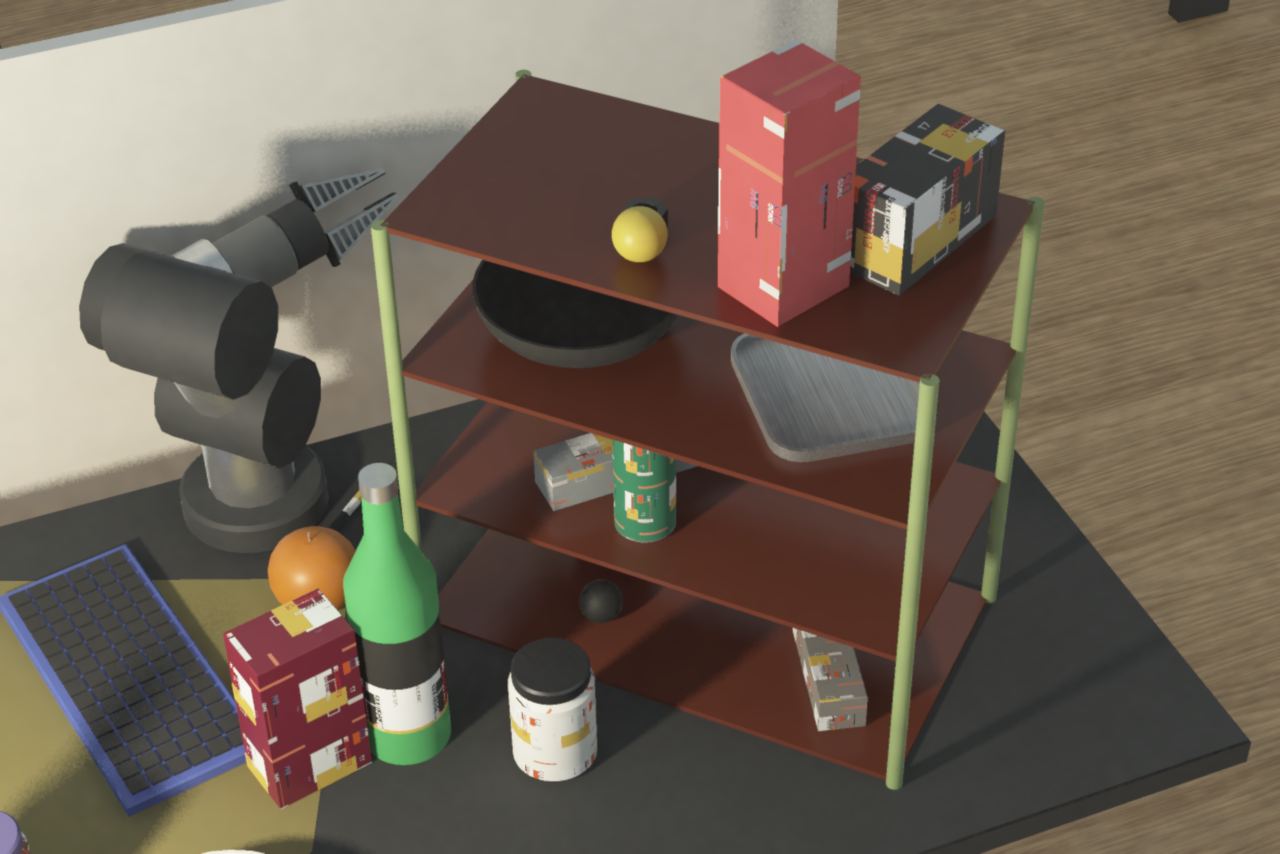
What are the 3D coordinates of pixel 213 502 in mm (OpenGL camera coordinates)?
(-405, -72, -2202)

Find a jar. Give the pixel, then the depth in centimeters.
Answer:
(552, 709), 191.8 centimeters

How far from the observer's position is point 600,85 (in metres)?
2.396

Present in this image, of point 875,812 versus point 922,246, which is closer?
point 922,246

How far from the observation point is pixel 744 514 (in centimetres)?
200.7

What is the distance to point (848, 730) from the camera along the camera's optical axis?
2013 millimetres

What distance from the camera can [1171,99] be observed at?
391.4 centimetres

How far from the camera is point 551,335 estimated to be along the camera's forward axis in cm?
195.7

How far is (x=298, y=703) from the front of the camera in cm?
189.9

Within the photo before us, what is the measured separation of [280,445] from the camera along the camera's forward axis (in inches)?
84.08

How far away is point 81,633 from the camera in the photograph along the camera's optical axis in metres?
2.097

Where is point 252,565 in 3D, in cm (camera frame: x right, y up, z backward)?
(-36.5, -13.1, -218.6)

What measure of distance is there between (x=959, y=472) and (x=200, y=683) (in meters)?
0.696

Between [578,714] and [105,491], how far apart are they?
770mm

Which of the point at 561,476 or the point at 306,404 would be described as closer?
the point at 561,476

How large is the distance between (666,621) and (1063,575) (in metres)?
0.375

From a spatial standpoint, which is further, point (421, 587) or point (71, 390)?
point (71, 390)

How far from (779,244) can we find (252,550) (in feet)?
2.412
